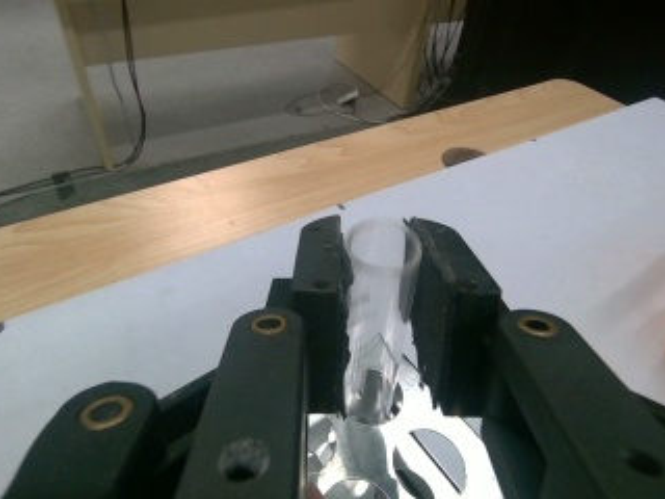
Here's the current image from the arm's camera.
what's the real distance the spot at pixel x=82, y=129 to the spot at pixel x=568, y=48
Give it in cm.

159.1 cm

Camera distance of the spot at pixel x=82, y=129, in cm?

161.5 cm

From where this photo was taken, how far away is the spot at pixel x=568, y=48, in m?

1.192 m

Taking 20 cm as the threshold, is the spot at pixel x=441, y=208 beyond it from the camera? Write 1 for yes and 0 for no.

1

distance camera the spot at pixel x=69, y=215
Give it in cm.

30.6 cm

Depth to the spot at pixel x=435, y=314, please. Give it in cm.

8.6 cm

